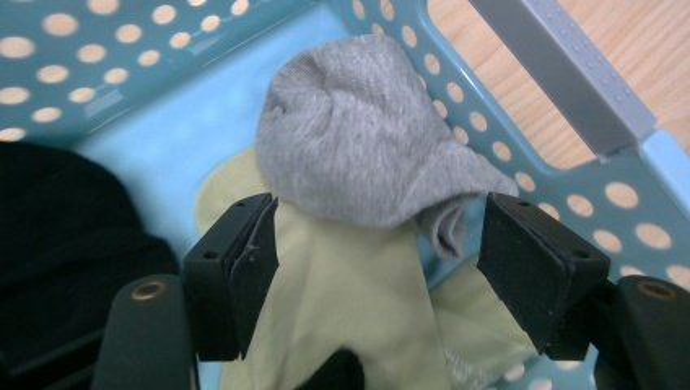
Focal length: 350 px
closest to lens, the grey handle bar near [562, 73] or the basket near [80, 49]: the grey handle bar
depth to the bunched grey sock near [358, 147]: 128 mm
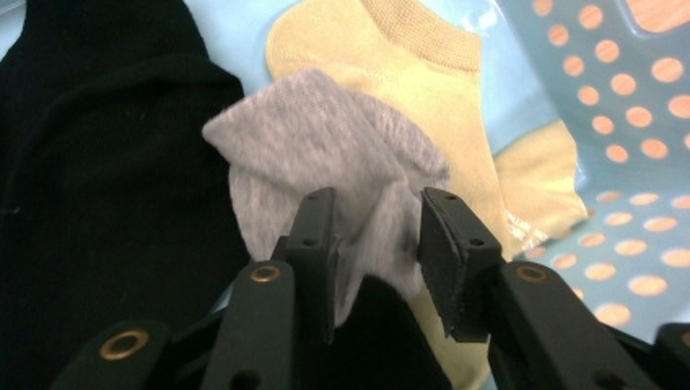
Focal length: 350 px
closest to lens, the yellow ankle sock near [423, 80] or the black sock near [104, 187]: the black sock
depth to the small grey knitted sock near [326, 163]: 100 mm
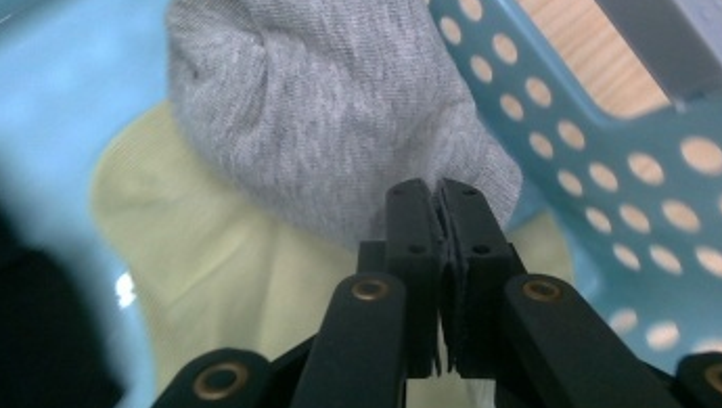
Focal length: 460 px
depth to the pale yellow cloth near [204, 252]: 137 mm
